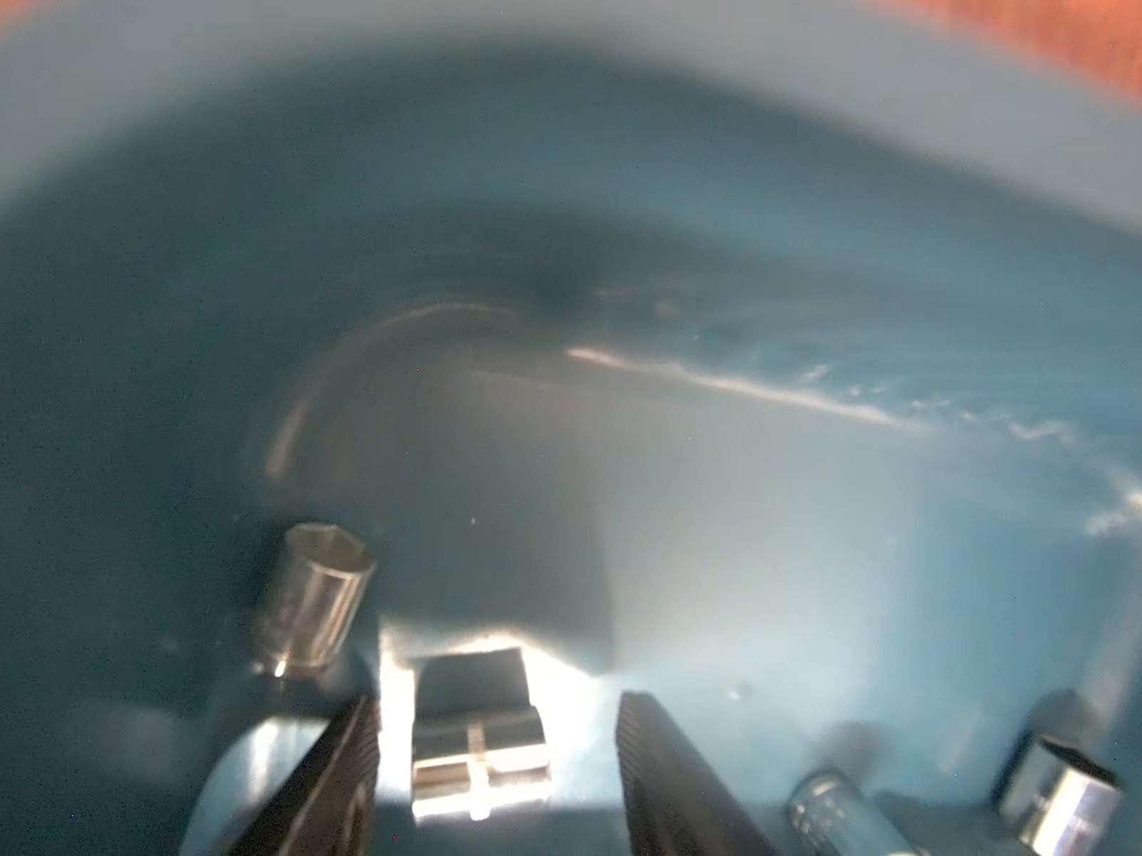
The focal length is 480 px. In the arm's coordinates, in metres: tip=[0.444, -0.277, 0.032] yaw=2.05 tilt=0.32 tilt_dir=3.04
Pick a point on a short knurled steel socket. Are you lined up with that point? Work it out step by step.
Short knurled steel socket: at (479, 764)
Where the gripper would land: (497, 671)
Offset right in the image ≈ -0.005 m
Offset up in the image ≈ -0.012 m
Image right, in the arm's axes = (cos(yaw), sin(yaw)) = (cos(2.05), sin(2.05)) = (-0.461, 0.887)
Image up, in the arm's axes = (-sin(yaw), cos(yaw)) = (-0.887, -0.461)
Move = offset right · image right + offset up · image up = -0.005 · (-0.461, 0.887) + (-0.012) · (-0.887, -0.461) = (0.013, 0.001) m
Target = tip + move = (0.444, -0.277) + (0.013, 0.001) = (0.457, -0.276) m
Distance to move = √(0.013² + 0.001²) = 0.013 m
Lined up (within 0.02 m)? 0.013 < 0.02, so yes
